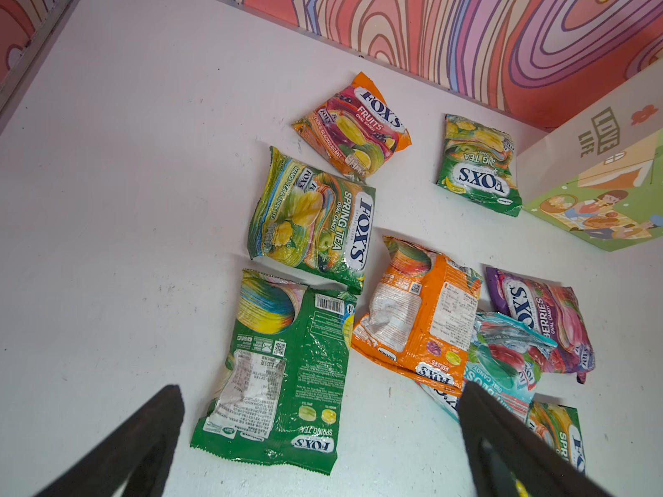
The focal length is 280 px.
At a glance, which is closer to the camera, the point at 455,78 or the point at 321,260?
the point at 321,260

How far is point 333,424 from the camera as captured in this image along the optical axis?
27.7 cm

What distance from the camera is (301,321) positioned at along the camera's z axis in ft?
0.936

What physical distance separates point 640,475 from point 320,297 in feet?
1.694

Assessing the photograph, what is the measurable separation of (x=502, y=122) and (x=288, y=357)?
0.585 metres

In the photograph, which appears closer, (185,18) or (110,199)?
(110,199)

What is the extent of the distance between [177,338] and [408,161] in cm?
39.1

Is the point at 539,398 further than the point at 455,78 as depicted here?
No

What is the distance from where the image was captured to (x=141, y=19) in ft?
1.172

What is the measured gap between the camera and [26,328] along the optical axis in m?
0.230

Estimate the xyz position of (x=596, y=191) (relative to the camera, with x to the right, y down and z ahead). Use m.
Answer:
(0.390, -0.080, 0.434)

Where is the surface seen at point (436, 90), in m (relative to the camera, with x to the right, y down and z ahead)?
(0.193, -0.275, 0.526)

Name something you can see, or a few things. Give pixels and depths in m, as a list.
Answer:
- green packet (281, 370): 0.264 m

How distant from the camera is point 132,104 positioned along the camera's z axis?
320 millimetres

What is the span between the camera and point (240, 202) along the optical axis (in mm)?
332

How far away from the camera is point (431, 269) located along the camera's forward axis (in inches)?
13.00

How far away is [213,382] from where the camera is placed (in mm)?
270

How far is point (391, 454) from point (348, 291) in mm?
169
